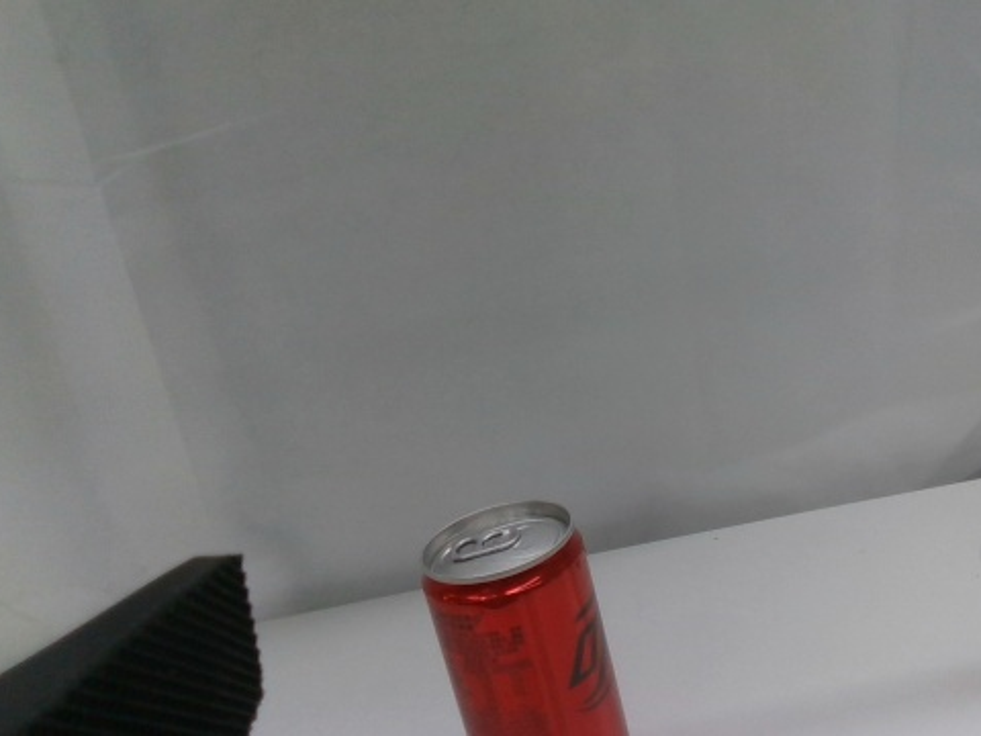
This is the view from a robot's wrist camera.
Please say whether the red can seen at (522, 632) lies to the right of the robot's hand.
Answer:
no
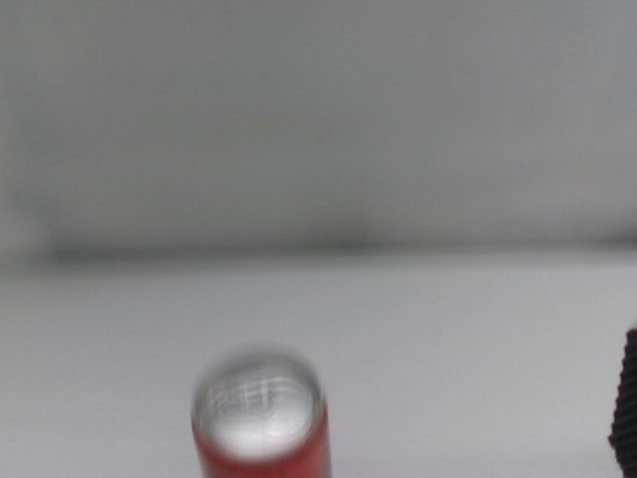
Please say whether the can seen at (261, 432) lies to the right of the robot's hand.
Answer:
no
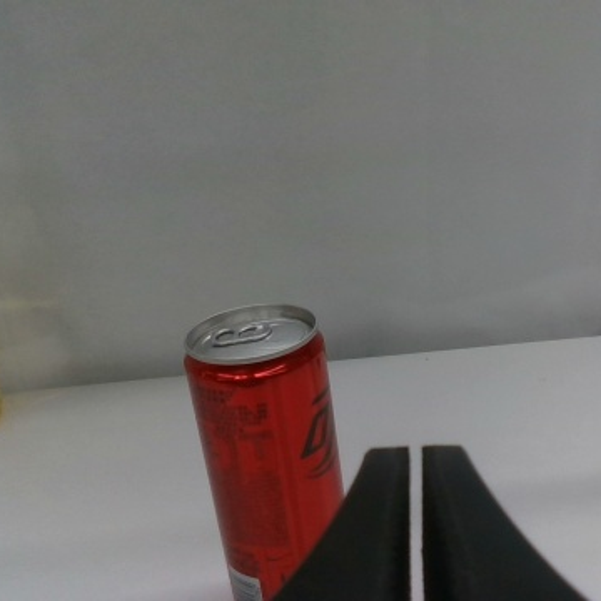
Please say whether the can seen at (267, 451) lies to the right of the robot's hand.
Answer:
no
